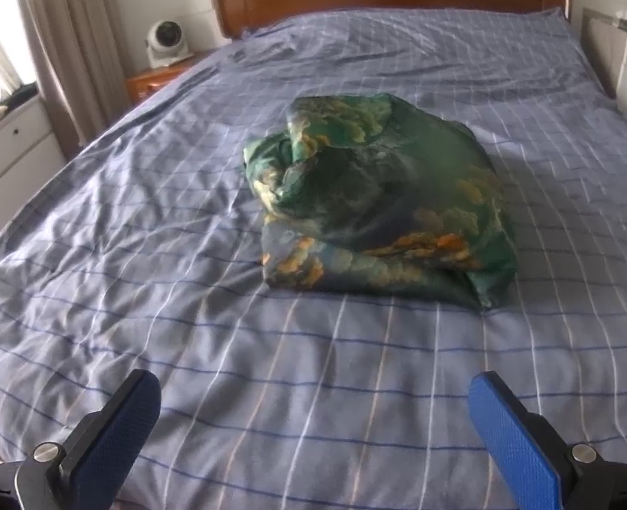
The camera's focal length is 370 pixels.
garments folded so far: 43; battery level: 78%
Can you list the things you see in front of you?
I see a bed with a checked sheet, a bundled green patterned cloth, a curtain, a wooden nightstand with a round white device on it, a white cabinet and my two gripper fingers.

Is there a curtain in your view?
Yes, there is a curtain hanging on the left side.

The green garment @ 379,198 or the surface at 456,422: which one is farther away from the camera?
green garment @ 379,198

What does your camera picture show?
It shows a bundled green cloth with orange and yellow patterning lying on a bed with a grey-blue checked sheet, with my gripper fingers at the bottom edge.

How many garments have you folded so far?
I have folded 43 garments so far.

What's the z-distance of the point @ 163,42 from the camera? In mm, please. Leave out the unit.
1771

